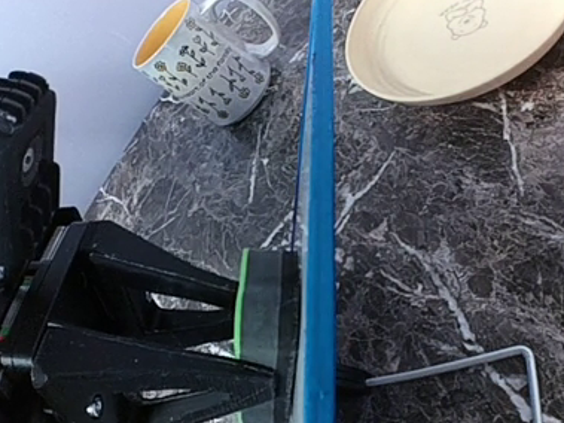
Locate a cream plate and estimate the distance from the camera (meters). (465,6), 0.360 m
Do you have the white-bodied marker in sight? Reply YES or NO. NO.
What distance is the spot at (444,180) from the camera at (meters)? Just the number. 0.309
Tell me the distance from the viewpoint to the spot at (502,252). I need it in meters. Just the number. 0.259
